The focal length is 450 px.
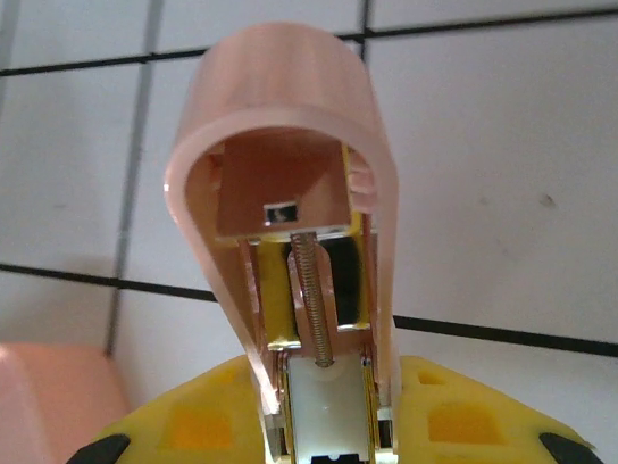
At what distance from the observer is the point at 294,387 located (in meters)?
0.08

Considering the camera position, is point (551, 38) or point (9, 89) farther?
point (9, 89)

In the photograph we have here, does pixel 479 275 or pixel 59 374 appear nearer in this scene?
pixel 479 275

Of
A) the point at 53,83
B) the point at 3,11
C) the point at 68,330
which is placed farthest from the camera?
the point at 3,11

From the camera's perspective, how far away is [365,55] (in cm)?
16.0

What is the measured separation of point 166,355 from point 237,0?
0.484 ft

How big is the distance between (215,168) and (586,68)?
130 millimetres

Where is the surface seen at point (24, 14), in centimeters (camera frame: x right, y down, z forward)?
(-15.0, -11.5, 23.6)

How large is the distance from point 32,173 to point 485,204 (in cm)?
20.9

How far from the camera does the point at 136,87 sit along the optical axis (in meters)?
0.20

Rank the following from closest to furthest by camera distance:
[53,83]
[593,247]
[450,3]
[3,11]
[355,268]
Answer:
[355,268] → [593,247] → [450,3] → [53,83] → [3,11]

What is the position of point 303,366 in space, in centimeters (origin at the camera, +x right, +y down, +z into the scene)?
(-0.1, 2.2, 7.3)

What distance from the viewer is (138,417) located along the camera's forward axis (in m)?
0.07

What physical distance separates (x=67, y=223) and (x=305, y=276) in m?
0.18

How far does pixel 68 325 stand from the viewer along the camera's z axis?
201 mm

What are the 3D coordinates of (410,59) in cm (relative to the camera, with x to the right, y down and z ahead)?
(3.5, -6.0, 15.4)

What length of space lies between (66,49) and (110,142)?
6.1 centimetres

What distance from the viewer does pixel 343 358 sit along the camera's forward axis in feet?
0.24

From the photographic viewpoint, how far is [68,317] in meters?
0.20

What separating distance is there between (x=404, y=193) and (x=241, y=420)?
0.10 m

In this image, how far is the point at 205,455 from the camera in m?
0.06

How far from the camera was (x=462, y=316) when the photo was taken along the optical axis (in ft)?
0.46

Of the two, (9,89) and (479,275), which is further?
(9,89)
